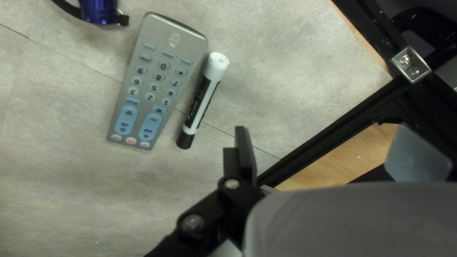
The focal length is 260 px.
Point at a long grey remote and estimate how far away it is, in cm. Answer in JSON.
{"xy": [170, 46], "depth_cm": 18.9}
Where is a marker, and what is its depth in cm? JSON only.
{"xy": [218, 61], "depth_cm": 21.6}
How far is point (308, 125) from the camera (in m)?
0.306
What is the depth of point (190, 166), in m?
0.348
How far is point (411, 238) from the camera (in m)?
0.065
